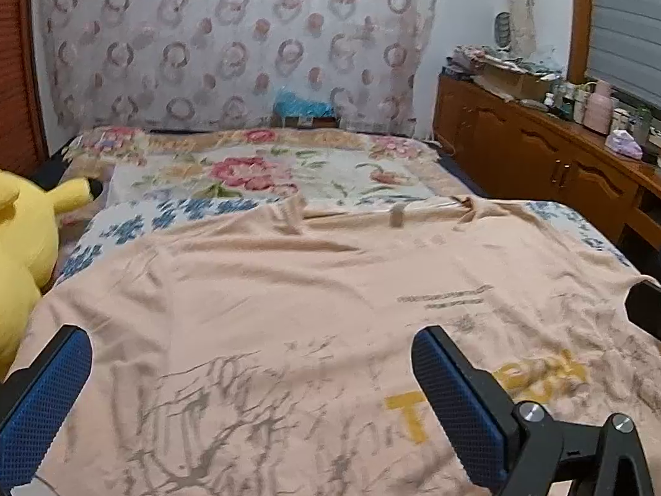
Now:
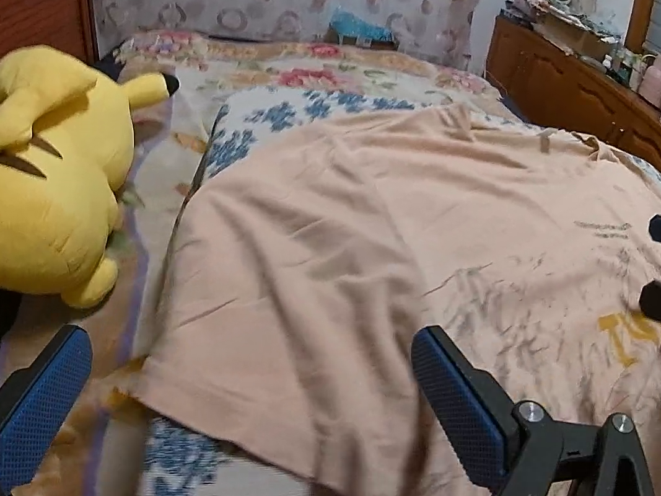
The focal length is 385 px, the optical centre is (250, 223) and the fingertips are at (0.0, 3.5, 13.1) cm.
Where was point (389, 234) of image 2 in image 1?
[165, 328]
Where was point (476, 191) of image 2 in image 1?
[279, 283]
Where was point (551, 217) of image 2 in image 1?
[364, 298]
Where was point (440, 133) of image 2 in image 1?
[268, 229]
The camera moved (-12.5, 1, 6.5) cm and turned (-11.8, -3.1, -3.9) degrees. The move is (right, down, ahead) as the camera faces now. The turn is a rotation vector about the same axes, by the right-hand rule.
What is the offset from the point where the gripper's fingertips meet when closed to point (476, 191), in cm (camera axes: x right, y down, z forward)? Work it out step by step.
Match in image 1: (279, 283)
Lens distortion: too large to triangulate
Estimated depth ≈ 24.1 cm
Right of the camera ≈ 16.2 cm
Down from the camera ≈ -2.3 cm
Offset = (right, down, depth) − fingertips = (16.2, -2.3, 24.1) − (0.0, 3.5, 13.1) = (16.2, -5.8, 11.0) cm
Would the fingertips close on that exact spot? no
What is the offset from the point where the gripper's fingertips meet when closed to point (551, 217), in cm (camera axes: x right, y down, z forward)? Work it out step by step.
Match in image 1: (364, 298)
Lens distortion: too large to triangulate
Estimated depth ≈ 22.8 cm
Right of the camera ≈ 23.2 cm
Down from the camera ≈ -0.5 cm
Offset = (right, down, depth) − fingertips = (23.2, -0.5, 22.8) − (0.0, 3.5, 13.1) = (23.2, -4.0, 9.7) cm
Would the fingertips close on that exact spot? no
